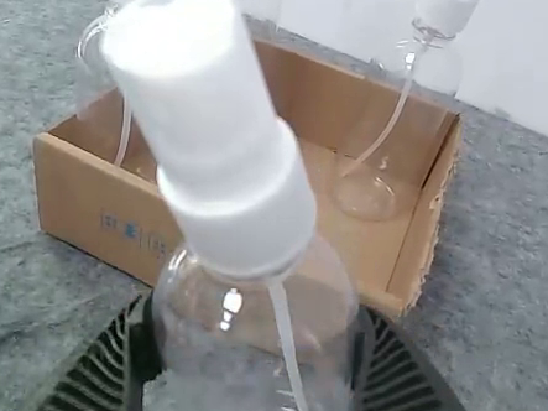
### What's the camera depth reading for point 1,327, in millimetres? Leave out the unit.
233

### Is point 535,142 more than 200 millimetres from where the picture was taken? (Y/N)
Y

### How far from the camera would you say point 11,327 is, in millimetres? Leave out the unit.
234

### Estimate depth: point 342,10. I need it in millimetres. Leave out the unit.
514

### What's the distance to point 67,396 from the camera position, in millimetres? Leave out the unit.
95

### Depth estimate for point 370,207, please. I need it in millimetres. Leave out the unit.
350

### What depth does the camera see point 546,31 at, in millimetres? Leave out the unit.
448

### What's the straight distance from point 1,327 over to point 67,396, in millimetres? Leave out the unit.
160

